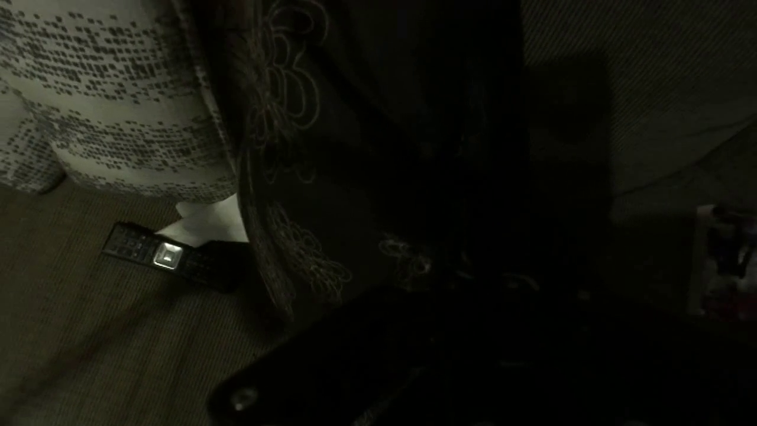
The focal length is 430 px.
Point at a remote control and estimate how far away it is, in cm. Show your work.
Location: (198, 264)
Opposite edges: (110, 233), (240, 275)
Apparent span = √((240 − 110)² + (275 − 233)²) = 137 px
True span ≈ 19.0 cm
Distance = focal length × true span / apparent span = 430 × 19.0 / 137 = 59.6 cm
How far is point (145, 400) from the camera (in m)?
0.59
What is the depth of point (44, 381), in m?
0.58
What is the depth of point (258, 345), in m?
0.61
